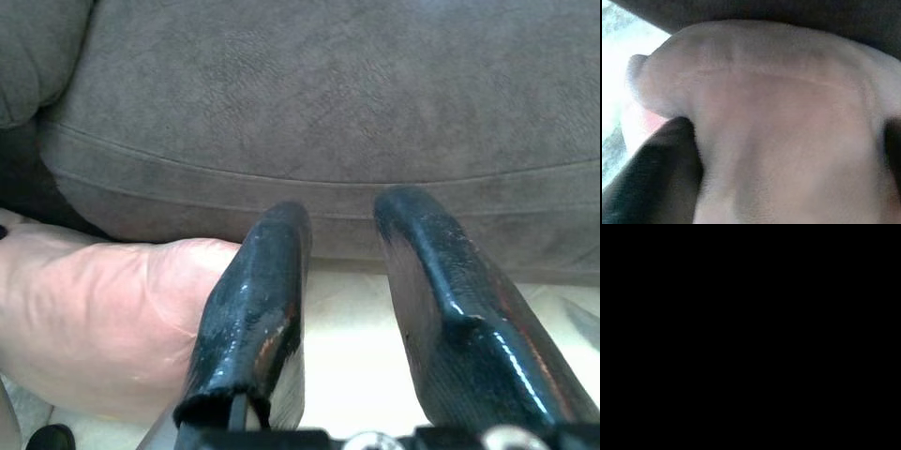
Say the depth of the pillow located at (782, 160). [cm] Roughly is fine. Don't use digits.
Eight centimetres

between the surface at (645, 146) and the surface at (895, 102) which is further from camera
The surface at (895, 102)

The surface at (753, 186) — depth? [cm] Roughly is fine. Don't use digits.
Eight centimetres

How much distance separates the camera from the surface at (644, 189)? [cm] Roughly is fine. Don't use digits.
Six centimetres

Find the distance between the surface at (876, 90) and the camera. [cm] Roughly is fine. Don't use digits.
Nine centimetres

